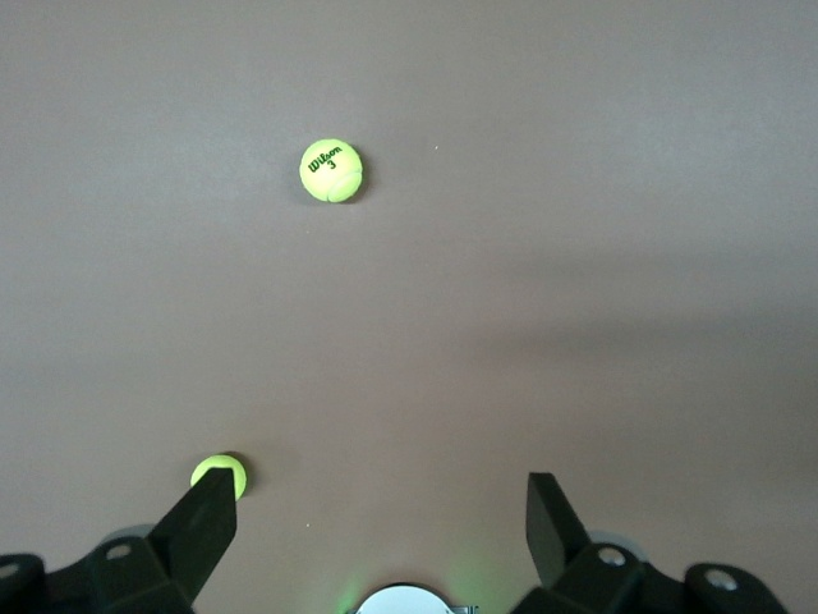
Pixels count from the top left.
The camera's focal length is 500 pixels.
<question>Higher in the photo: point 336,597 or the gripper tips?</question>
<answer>the gripper tips</answer>
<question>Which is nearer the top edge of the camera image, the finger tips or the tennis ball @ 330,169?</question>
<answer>the tennis ball @ 330,169</answer>
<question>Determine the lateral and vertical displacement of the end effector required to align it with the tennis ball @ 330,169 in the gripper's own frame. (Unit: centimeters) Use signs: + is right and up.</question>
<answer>(-7.9, 18.2)</answer>
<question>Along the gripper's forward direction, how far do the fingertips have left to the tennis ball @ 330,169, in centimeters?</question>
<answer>38.1</answer>
